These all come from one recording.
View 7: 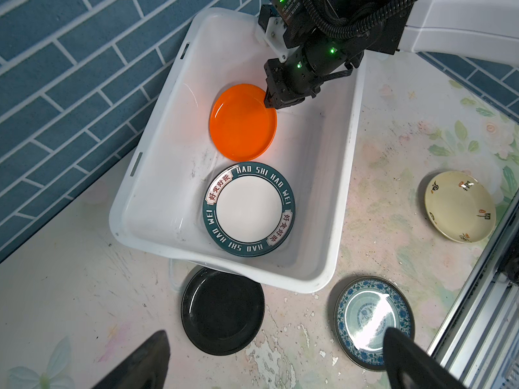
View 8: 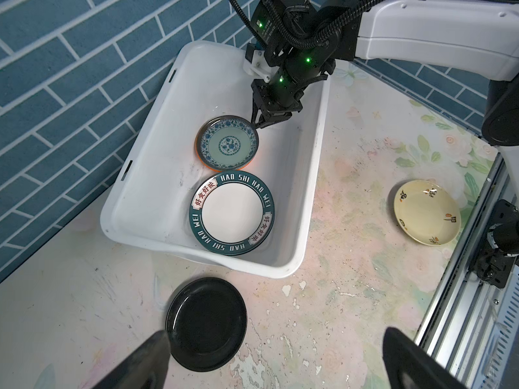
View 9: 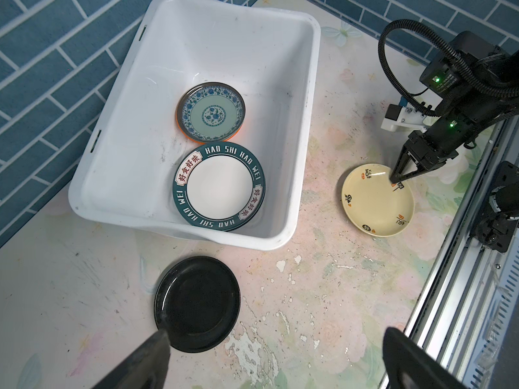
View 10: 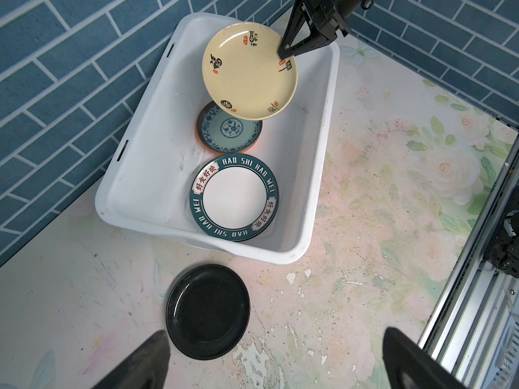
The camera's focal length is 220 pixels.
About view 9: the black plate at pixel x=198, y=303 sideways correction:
left by 0.135 metres
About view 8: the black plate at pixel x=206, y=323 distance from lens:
0.414 metres
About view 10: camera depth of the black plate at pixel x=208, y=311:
0.401 metres
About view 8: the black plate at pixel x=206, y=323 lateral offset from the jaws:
left by 0.126 metres
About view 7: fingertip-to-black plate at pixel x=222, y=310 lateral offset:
left by 0.092 metres
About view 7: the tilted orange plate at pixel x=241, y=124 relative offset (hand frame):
left by 0.067 metres / up by 0.036 metres / forward by 0.441 metres
